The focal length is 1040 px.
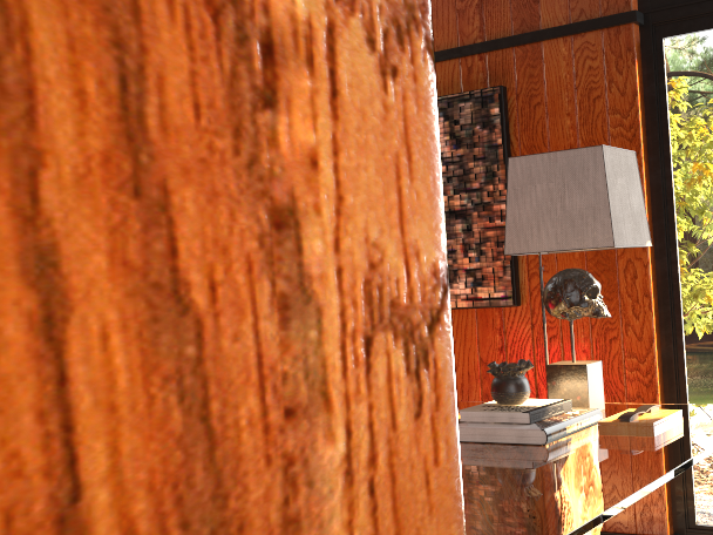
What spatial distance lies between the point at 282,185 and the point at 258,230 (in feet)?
0.04

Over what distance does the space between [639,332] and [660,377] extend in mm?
181

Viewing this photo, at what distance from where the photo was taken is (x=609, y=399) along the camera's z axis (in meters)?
3.98

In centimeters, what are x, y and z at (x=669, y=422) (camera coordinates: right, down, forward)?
(76, 38, 259)

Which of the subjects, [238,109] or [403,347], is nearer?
[238,109]

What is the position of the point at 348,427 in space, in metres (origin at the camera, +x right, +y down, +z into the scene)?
(0.00, 0.03, 0.22)

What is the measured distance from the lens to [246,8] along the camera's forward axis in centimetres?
20

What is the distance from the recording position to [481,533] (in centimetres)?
166

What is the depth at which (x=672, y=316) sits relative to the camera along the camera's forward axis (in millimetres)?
3916

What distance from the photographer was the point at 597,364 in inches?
118

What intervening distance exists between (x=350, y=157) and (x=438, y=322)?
52mm

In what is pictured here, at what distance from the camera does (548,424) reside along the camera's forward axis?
2.53 meters

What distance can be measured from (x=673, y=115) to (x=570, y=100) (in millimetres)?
380

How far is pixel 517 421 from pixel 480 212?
68.7 inches

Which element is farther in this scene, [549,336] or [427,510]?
[549,336]

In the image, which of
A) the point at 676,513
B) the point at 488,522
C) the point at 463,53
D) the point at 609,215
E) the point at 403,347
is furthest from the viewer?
the point at 463,53

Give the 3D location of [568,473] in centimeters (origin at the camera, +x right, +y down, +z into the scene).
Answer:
(42, 41, 211)

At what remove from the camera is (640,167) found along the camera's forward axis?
3897 millimetres

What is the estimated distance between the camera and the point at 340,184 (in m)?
0.23

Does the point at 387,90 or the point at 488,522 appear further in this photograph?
the point at 488,522

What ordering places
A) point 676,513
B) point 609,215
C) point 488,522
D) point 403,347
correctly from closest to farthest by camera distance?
1. point 403,347
2. point 488,522
3. point 609,215
4. point 676,513

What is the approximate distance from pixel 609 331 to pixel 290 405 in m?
3.90

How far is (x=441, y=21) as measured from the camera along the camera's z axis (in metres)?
4.33
